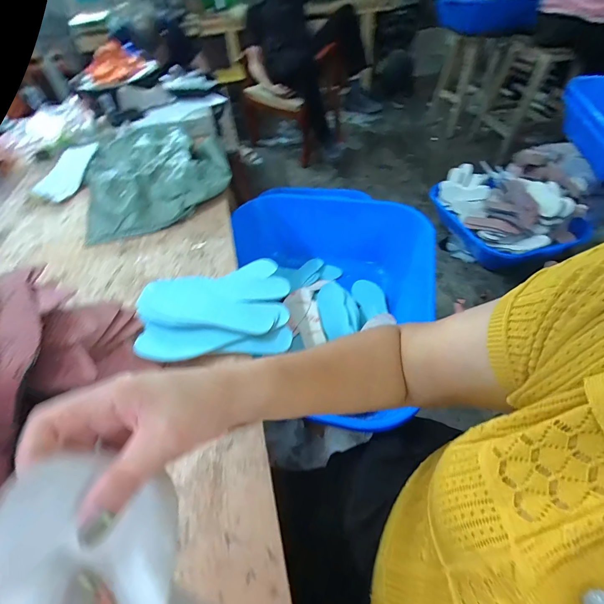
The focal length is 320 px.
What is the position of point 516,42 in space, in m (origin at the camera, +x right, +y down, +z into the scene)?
(1.337, -1.621, 2.029)

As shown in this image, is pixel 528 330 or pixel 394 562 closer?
pixel 528 330

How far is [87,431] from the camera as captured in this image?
0.643ft

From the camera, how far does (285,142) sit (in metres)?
2.416

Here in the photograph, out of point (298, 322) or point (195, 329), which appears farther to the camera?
point (298, 322)

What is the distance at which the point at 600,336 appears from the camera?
0.602ft

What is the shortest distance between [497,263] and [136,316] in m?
1.460

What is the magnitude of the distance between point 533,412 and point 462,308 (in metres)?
1.316

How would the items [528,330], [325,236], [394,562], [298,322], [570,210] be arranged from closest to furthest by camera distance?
[528,330]
[394,562]
[298,322]
[325,236]
[570,210]

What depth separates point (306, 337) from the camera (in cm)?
72.1

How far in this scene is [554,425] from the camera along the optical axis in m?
0.185

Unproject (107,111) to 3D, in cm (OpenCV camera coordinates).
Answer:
(-60.3, -59.2, 101.0)

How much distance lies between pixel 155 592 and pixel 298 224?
84.1 cm

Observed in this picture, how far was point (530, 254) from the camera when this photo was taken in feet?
4.385

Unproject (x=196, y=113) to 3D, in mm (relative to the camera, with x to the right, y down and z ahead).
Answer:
(-298, -531, 914)

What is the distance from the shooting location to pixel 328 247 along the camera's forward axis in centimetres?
93.2

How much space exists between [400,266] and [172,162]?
0.628 meters

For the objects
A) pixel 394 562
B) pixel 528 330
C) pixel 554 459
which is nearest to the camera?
pixel 554 459

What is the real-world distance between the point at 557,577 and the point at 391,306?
0.689 m

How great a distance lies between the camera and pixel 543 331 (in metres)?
0.213

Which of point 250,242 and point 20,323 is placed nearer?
point 20,323

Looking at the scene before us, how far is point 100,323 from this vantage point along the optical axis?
43.0cm

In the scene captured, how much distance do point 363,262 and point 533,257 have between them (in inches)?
35.11
